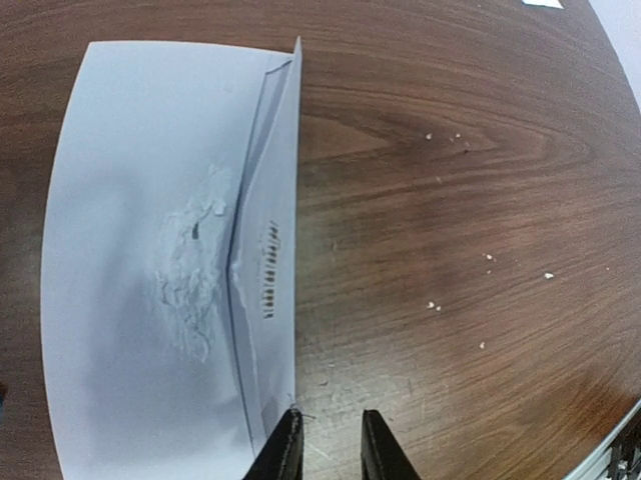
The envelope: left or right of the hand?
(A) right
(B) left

B

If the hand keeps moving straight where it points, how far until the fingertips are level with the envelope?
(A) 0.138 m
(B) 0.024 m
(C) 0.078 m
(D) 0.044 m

D

